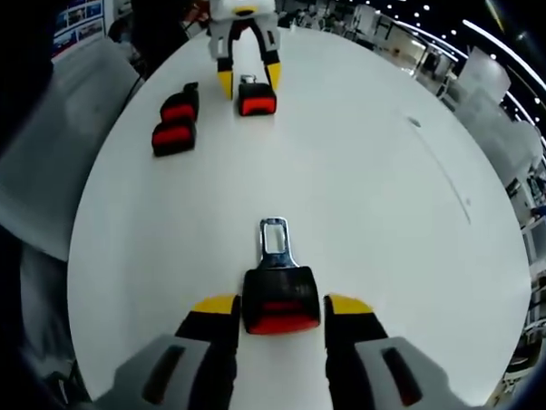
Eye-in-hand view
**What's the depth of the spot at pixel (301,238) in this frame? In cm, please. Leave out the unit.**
15.9

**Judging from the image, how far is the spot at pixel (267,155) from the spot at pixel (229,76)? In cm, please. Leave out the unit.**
13.5

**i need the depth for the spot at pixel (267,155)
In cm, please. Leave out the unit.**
20.4

